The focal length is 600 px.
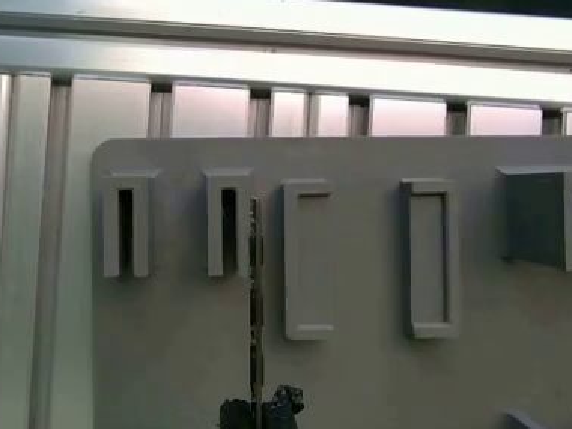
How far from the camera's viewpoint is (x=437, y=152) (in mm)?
240

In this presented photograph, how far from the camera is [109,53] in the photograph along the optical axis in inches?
8.90

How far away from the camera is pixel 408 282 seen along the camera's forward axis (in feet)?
0.763

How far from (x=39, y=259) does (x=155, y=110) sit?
0.075 meters

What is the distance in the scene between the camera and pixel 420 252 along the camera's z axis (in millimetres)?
230

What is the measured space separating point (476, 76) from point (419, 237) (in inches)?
2.82

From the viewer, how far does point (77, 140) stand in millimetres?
225

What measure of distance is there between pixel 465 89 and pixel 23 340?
0.665 feet

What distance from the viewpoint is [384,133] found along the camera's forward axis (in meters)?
0.242

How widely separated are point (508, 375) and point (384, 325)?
0.173 feet

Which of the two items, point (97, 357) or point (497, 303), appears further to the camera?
point (497, 303)

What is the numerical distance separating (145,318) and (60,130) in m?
0.081

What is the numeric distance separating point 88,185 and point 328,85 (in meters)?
0.103

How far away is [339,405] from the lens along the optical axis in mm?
239

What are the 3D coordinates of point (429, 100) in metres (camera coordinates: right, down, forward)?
(0.057, -0.046, 0.246)

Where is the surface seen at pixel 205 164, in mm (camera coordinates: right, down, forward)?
(-31, -19, 227)

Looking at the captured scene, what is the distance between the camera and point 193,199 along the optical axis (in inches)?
8.92

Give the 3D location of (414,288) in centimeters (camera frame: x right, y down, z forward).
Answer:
(4.7, 2.7, 23.0)

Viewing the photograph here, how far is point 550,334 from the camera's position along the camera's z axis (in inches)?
9.80
